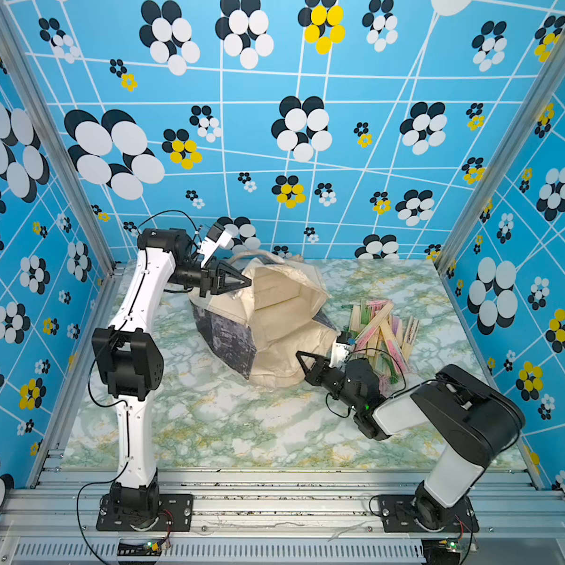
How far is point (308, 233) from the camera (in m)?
1.172
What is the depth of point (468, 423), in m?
0.481
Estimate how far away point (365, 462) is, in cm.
82.3
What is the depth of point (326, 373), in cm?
80.9
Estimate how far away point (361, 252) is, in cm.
122.7
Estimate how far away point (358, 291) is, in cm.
115.6
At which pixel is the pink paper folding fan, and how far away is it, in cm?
(380, 310), 105.1 cm
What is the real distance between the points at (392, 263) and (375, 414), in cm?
69.5
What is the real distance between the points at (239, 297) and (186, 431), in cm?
38.2
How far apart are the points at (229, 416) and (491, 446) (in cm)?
58.6
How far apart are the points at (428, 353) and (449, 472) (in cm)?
48.8
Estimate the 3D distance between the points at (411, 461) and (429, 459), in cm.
4.3
